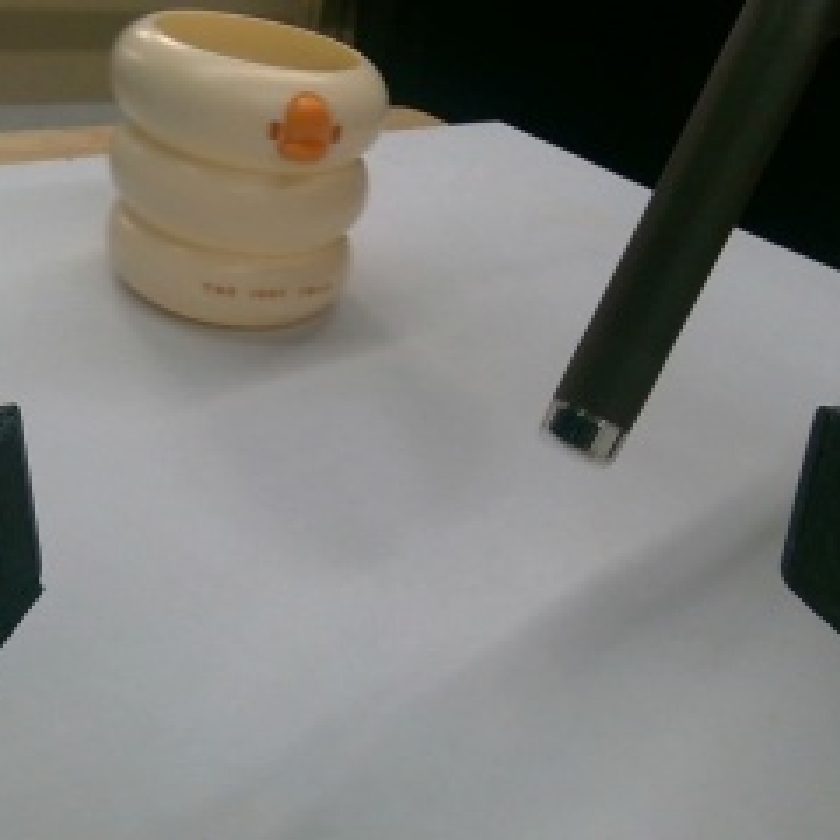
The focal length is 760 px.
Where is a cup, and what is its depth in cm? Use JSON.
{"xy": [250, 96], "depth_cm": 24.9}
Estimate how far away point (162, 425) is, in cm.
25.4
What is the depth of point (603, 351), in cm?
16.9
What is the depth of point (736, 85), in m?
0.163
